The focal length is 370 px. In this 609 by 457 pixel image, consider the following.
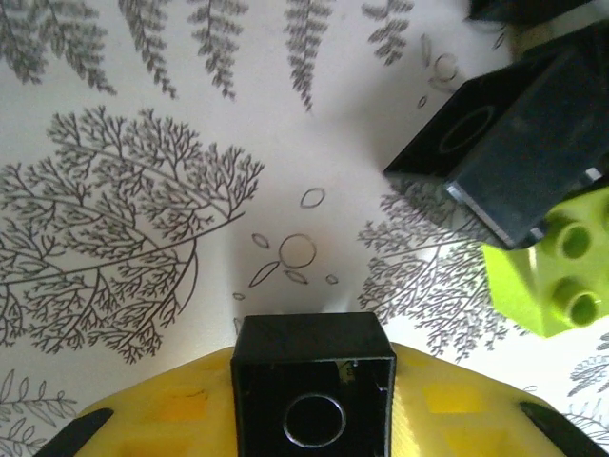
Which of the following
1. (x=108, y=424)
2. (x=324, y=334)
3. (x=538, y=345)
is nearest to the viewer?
(x=108, y=424)

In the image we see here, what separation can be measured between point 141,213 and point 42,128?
0.088ft

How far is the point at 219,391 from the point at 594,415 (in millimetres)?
121

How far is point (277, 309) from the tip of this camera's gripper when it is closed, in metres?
0.017

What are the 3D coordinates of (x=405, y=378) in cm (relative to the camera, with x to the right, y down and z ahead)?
(1.9, 3.0, 7.3)

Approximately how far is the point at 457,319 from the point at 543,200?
0.049m

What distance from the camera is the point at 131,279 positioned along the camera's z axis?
8.8cm

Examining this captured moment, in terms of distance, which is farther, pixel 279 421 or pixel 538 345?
pixel 538 345

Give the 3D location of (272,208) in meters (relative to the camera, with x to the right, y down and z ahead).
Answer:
(-0.008, -0.005, 0.090)

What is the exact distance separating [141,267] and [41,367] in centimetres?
3.5

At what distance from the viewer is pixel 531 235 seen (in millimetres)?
65

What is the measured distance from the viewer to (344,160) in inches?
3.55

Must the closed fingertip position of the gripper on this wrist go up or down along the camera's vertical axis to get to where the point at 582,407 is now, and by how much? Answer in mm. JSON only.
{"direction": "down", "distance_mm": 22}

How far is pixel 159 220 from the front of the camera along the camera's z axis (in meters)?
0.086

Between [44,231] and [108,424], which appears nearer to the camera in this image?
[108,424]

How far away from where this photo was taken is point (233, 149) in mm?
86

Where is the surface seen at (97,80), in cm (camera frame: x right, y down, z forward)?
(-4.5, -3.2, 7.9)

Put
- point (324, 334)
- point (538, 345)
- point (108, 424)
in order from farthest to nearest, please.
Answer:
1. point (538, 345)
2. point (324, 334)
3. point (108, 424)

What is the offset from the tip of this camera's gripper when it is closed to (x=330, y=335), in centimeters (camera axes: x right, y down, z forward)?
(0.3, -1.1, -1.1)

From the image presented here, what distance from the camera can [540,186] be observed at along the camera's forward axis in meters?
0.063

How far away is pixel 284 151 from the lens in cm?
8.8

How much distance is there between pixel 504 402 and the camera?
6.3cm

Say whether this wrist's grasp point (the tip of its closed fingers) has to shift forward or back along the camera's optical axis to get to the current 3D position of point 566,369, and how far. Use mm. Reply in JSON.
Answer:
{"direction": "forward", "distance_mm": 18}

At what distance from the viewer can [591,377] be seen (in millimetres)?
114

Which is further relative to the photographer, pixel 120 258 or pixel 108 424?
pixel 120 258

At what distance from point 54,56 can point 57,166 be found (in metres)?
0.023
